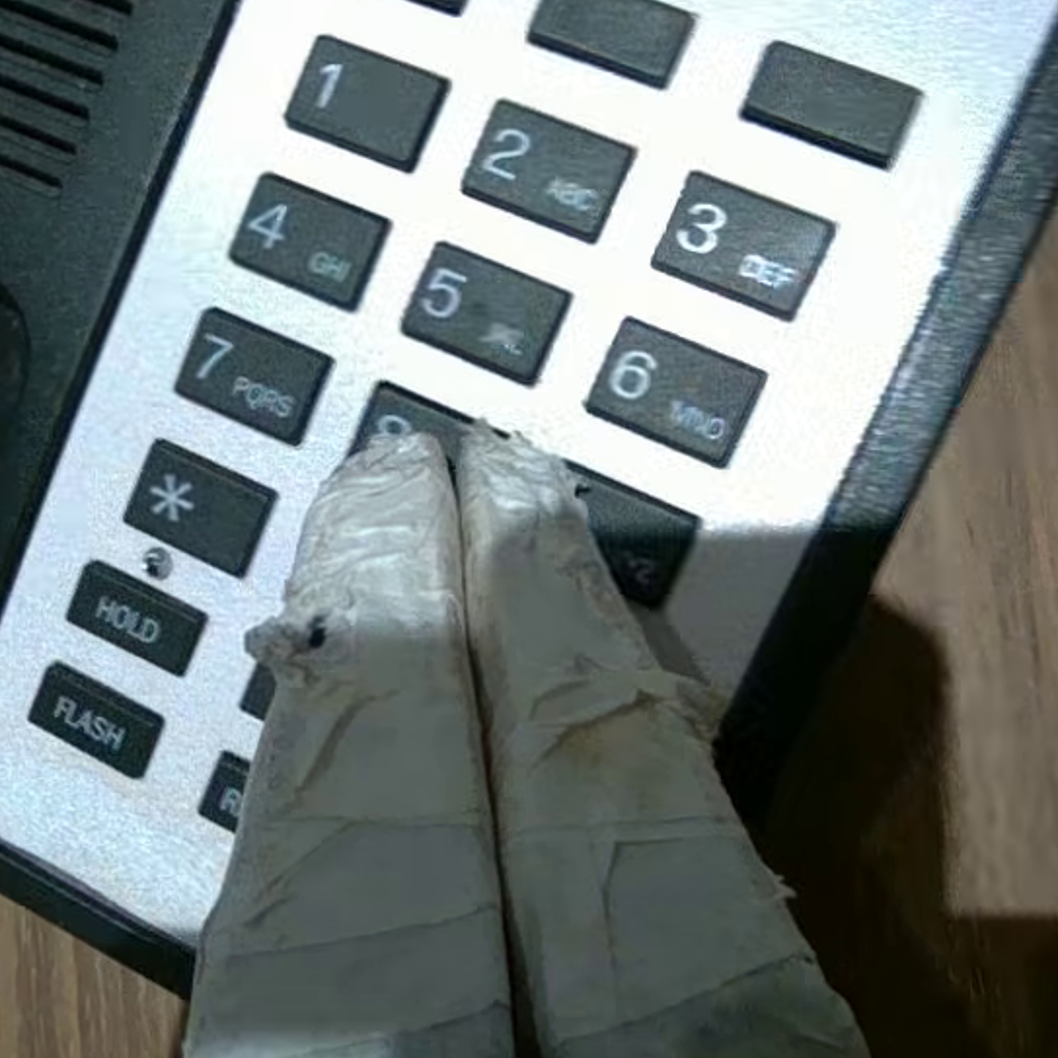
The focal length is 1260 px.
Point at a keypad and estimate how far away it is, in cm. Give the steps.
Pixel: (548, 170)
Opposite edges: (477, 143), (615, 196)
Size in pixels = √((615 − 477)² + (196 − 143)²) = 148 px
True size ≈ 1.4 cm
Depth = focal length × true size / size in pixels = 1260 × 1.4 / 148 = 11.9 cm
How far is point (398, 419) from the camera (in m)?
0.121
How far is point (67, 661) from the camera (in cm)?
13.4
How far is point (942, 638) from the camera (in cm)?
15.2
